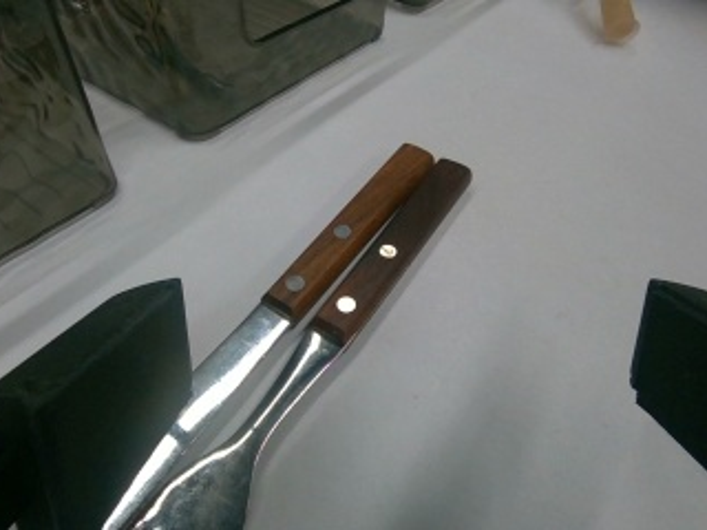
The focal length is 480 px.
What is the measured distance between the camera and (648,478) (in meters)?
0.127

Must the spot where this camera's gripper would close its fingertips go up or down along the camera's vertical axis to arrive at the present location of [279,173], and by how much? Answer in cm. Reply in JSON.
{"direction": "up", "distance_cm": 4.5}

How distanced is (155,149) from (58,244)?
0.193 feet

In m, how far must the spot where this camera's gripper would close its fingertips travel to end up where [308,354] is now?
0.044

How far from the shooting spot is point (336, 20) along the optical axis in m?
0.242

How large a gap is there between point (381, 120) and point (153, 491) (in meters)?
0.181

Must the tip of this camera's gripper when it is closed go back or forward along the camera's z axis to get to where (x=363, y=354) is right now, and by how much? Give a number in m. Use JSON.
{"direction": "forward", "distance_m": 0.034}

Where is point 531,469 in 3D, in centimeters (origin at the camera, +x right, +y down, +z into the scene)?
(4.8, 5.5, 12.7)

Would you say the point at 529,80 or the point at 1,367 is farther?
the point at 529,80

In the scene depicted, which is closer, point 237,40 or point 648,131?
point 237,40

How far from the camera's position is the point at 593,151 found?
228mm

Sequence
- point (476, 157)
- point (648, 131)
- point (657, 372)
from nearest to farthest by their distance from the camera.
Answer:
point (657, 372)
point (476, 157)
point (648, 131)

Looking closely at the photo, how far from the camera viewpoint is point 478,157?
216 mm

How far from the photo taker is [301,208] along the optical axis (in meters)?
0.186

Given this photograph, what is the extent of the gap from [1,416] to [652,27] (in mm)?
423

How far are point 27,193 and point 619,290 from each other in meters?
0.204

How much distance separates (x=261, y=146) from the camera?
0.690 feet

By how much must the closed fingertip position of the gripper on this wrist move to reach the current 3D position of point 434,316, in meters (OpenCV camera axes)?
(0.013, 0.011, 0.045)

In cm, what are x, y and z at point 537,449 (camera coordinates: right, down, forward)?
(5.1, 5.1, 13.0)

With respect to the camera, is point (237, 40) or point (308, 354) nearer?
point (308, 354)

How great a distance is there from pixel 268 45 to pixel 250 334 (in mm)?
135

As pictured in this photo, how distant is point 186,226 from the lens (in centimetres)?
17.7

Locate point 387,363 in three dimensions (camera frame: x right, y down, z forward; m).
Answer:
(0.010, 0.030, 0.145)

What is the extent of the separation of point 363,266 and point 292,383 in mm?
45

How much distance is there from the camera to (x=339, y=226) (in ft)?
0.549

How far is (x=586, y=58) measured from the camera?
293 millimetres

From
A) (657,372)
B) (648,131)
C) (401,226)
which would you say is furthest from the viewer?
(648,131)
